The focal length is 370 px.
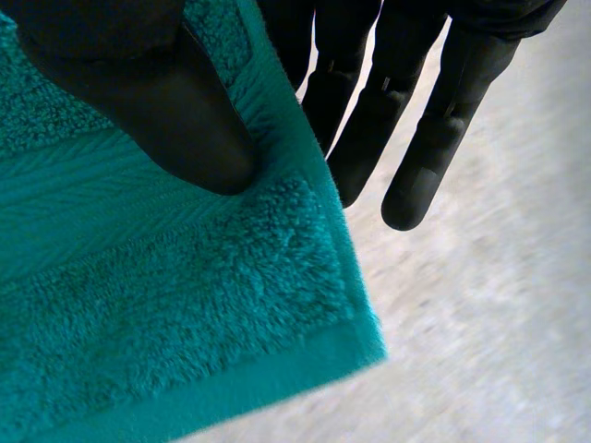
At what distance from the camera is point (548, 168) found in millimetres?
851

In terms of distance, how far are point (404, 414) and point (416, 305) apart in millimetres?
200

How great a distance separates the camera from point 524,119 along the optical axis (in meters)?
0.827

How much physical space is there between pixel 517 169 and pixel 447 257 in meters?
0.287

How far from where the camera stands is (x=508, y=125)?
2.641 ft

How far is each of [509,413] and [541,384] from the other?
0.116 meters

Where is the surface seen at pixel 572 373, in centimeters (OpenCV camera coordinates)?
(66.0, 36.6, 85.1)

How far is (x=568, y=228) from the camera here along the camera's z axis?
0.871 metres

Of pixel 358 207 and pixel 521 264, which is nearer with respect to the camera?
pixel 358 207

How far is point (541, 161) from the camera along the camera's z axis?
2.764 feet

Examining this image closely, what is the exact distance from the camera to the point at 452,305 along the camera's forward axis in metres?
0.721

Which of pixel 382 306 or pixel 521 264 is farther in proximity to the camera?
pixel 521 264

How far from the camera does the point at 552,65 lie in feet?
2.861

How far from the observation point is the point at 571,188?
0.880 metres

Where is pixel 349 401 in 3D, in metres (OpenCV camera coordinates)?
(0.099, 0.317, 0.625)

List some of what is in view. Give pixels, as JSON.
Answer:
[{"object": "towel", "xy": [166, 331]}]

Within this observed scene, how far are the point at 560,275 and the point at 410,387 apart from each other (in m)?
0.487
